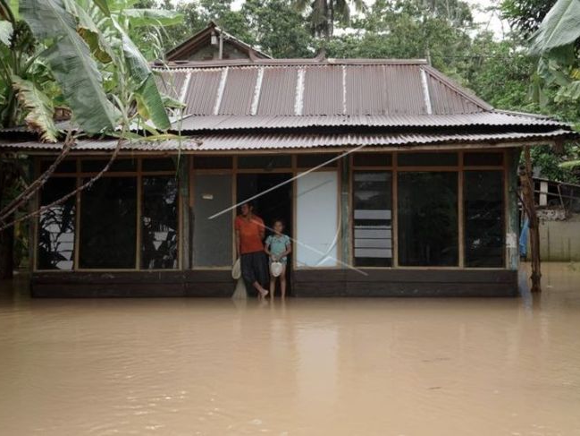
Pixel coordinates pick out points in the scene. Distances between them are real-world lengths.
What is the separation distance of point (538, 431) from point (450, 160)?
641cm

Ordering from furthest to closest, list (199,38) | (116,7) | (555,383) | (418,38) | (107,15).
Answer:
1. (418,38)
2. (199,38)
3. (116,7)
4. (555,383)
5. (107,15)

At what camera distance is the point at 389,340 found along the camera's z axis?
258 inches

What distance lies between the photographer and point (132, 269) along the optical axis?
1005 centimetres

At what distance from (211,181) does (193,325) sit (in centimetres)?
318

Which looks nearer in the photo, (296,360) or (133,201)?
(296,360)

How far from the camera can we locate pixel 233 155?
9950 millimetres

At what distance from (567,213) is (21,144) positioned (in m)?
14.7

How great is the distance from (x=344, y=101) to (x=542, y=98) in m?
4.35

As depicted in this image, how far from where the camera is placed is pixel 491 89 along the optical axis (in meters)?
16.8

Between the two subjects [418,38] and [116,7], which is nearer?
[116,7]

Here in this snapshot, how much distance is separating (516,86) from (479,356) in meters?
11.3

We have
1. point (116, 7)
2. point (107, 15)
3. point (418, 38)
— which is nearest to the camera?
point (107, 15)

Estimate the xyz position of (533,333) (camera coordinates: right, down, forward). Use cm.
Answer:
(266, 126, 689)

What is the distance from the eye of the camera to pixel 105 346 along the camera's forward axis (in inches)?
251

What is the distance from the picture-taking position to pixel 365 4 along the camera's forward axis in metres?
22.0

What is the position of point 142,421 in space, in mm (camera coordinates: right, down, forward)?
(-949, 1305, 4040)

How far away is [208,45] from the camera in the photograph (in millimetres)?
16883

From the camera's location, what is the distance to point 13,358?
5792mm

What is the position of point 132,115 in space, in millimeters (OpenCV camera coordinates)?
(-1971, -1287, 7864)

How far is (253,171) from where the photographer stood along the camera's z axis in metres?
10.1

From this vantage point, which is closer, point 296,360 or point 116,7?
point 296,360

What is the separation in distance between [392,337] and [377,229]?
3322 mm
